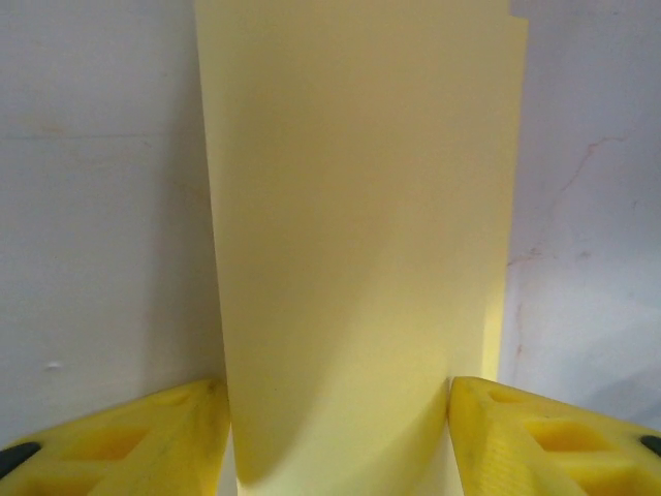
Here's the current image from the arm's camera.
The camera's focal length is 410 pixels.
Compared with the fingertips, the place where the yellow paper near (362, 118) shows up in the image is higher.
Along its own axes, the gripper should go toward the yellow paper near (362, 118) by 0.5 cm right and 6.0 cm up.
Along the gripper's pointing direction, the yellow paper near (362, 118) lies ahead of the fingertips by 1.7 cm.
